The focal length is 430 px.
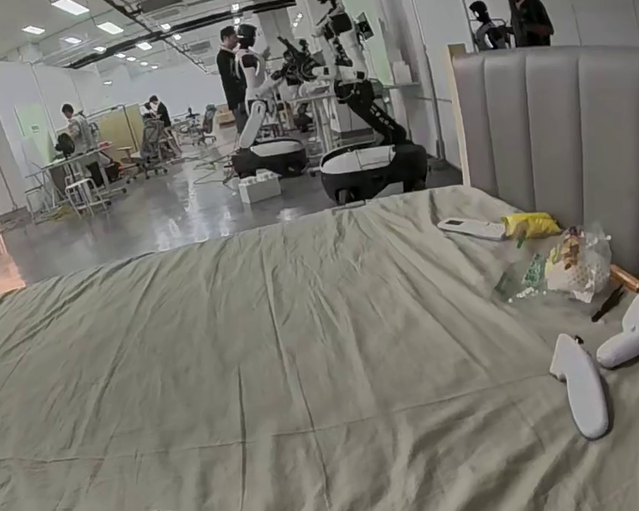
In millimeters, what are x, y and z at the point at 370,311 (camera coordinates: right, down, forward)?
(78, 79, 644)

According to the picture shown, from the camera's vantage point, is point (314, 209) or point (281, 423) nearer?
point (281, 423)

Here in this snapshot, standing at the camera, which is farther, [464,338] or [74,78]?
[74,78]

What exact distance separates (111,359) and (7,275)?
3.544 meters

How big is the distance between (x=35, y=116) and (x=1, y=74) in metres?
0.996

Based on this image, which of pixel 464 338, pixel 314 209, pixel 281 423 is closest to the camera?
pixel 281 423

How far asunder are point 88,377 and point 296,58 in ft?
8.542

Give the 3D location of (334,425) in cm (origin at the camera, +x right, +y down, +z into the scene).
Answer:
(2.3, 17.5, 43.2)

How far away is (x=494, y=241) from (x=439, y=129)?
9.794 ft

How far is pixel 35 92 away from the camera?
6217mm

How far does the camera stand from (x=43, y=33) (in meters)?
6.065

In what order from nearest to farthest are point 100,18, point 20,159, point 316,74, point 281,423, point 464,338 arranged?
point 281,423
point 464,338
point 316,74
point 20,159
point 100,18

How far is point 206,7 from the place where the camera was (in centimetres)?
676.2

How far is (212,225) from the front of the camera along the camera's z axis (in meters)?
3.267

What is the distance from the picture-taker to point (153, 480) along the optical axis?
368mm

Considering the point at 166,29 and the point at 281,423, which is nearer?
the point at 281,423

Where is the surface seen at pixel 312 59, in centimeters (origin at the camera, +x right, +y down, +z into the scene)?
(3.3, -122.0, 258.5)

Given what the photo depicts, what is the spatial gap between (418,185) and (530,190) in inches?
77.35

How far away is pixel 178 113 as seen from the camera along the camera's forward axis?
6.831 m

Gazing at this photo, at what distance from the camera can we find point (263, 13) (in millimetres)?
6764

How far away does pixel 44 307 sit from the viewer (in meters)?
0.857

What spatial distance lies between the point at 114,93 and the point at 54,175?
6.056 feet

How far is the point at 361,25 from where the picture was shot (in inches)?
101.01
